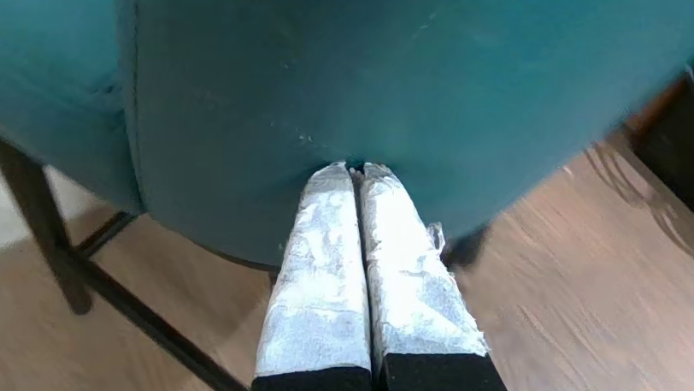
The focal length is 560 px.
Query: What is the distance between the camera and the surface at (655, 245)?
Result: 34.9 inches
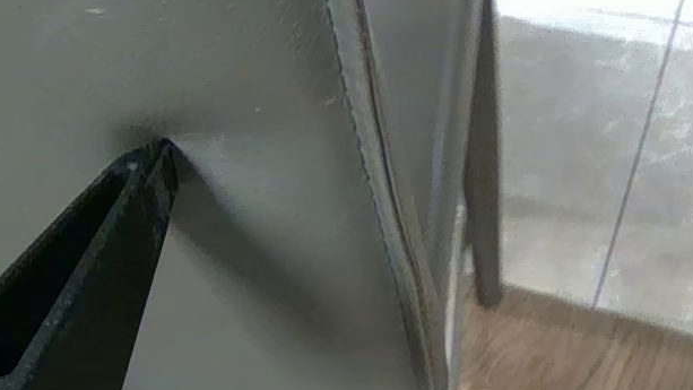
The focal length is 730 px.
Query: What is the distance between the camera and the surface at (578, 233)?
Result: 36.2 inches
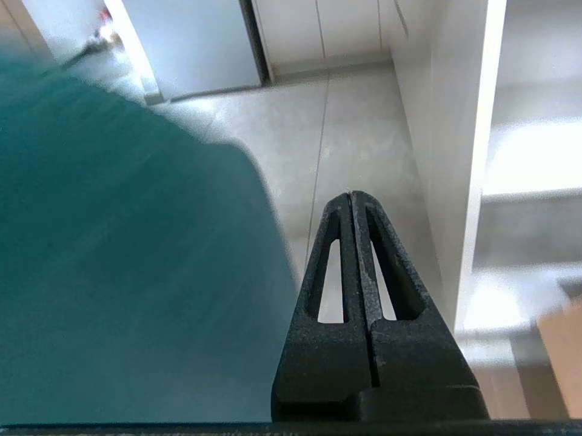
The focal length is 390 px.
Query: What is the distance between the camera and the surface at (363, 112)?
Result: 69.0 inches
